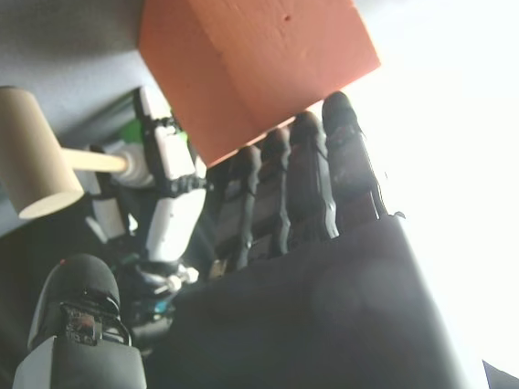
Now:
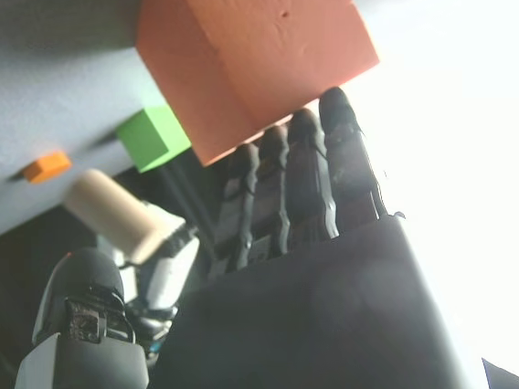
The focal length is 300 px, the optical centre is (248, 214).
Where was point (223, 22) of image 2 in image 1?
[226, 26]
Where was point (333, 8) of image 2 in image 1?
[335, 12]
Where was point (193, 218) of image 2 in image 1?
hidden
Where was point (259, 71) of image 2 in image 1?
[262, 75]
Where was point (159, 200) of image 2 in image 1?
hidden
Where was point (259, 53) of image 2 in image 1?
[261, 56]
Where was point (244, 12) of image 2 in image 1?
[247, 16]
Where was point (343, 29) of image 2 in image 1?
[345, 33]
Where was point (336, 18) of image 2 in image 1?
[338, 22]
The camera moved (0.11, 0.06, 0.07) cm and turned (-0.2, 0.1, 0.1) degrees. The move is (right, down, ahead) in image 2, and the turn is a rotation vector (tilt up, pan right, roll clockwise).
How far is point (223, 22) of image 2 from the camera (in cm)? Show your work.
Match in image 1: (226, 26)
Lens distortion: small
Without the rotation = (226, 26) rotated by (0.2, -0.1, -0.1) degrees = (225, 25)
Disparity in y = 25 - 22 = 3 px, too small to triangulate
Estimated depth ≈ 15.0 cm
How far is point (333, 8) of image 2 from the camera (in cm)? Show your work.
Match in image 1: (335, 12)
Lens distortion: small
Without the rotation = (335, 12) rotated by (0.2, -0.1, -0.1) degrees = (334, 10)
Disparity in y = 10 - 8 = 2 px, too small to triangulate
Estimated depth ≈ 17.3 cm
